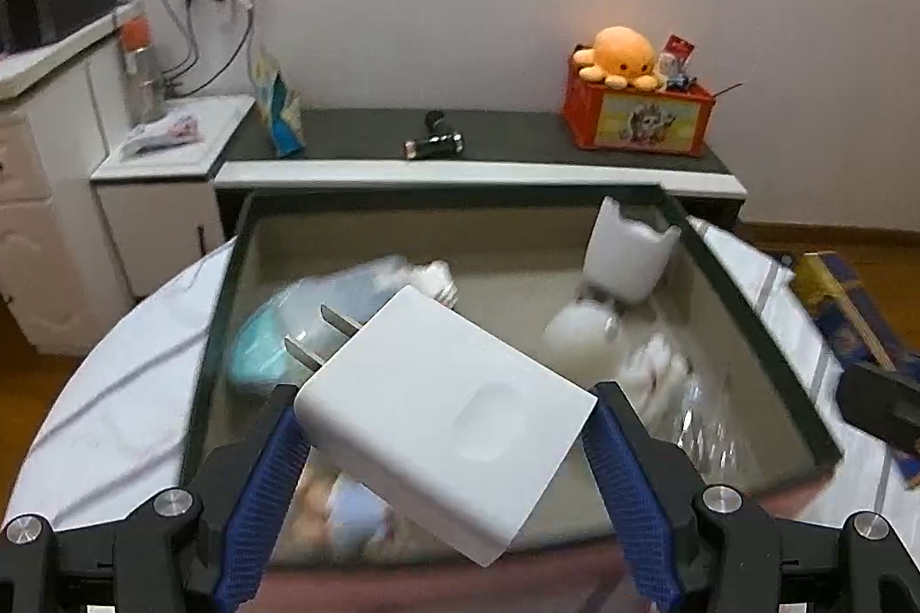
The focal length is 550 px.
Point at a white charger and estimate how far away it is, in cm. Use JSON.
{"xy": [446, 423], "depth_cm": 9.8}
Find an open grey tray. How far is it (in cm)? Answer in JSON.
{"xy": [764, 326], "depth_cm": 24.9}
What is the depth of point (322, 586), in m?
0.165
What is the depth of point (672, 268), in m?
0.342
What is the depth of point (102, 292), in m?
1.080
